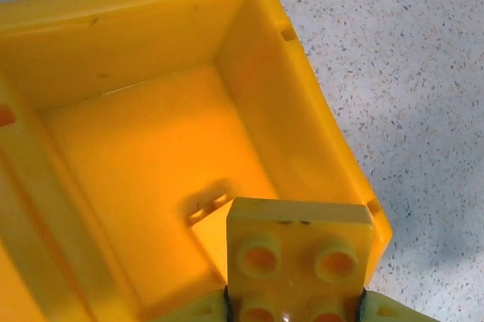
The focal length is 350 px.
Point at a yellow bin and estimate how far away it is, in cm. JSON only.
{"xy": [271, 94], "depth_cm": 17.4}
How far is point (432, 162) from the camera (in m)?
0.290
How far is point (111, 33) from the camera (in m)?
0.135
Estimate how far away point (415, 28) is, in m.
0.301
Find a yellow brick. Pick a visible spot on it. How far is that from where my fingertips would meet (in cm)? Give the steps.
Where the fingertips would meet: pixel (294, 313), depth ≈ 9.3 cm
Yellow brick: pixel (298, 261), depth ≈ 8.0 cm
Forward = object depth − fingertip depth = 8.0 − 9.3 = -1.3 cm
Right of the fingertips ≈ 0.1 cm
Down from the fingertips ≈ -1.7 cm
Total distance = √(forward² + right² + down²) = √((-1.3)² + 0.1² + (-1.7)²) = 2.1 cm
